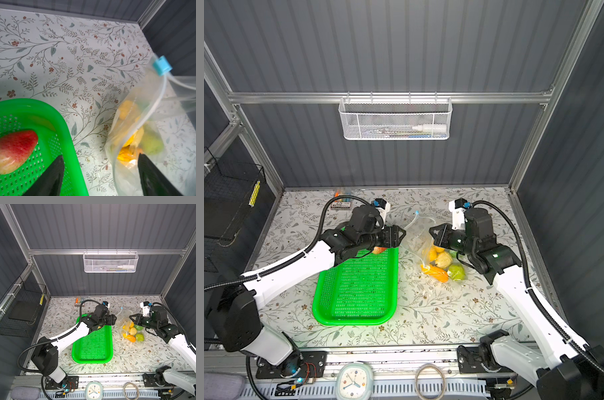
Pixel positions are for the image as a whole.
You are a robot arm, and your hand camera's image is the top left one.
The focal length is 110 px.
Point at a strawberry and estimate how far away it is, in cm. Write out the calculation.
Pixel: (12, 151)
Endpoints: (1, 137), (17, 168)
Apparent size = sqrt((17 - 1)^2 + (168 - 137)^2) = 35 px
True size: about 5.5 cm
Distance = focal length * true size / apparent size = 110 * 5.5 / 35 = 17.3 cm
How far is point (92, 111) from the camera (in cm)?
31.6
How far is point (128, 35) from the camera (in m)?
0.518
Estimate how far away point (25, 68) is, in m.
0.278
